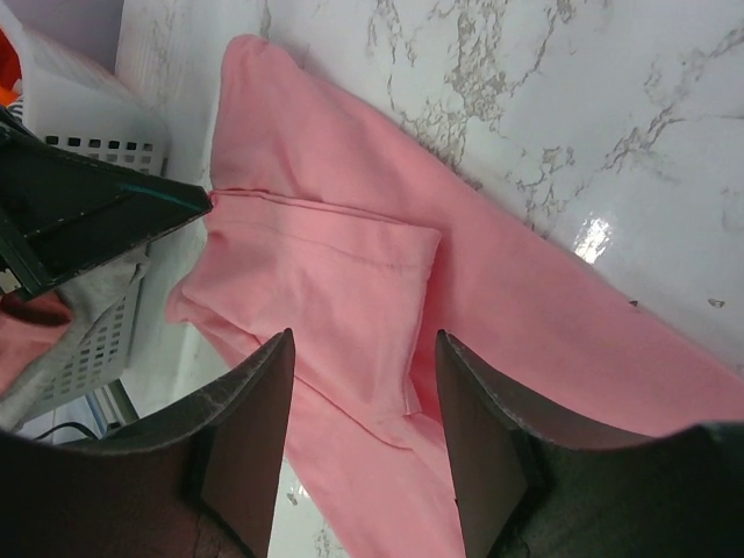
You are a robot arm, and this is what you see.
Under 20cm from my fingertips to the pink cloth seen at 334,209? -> yes
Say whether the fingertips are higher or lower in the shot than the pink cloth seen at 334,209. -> lower
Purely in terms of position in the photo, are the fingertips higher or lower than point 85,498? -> higher
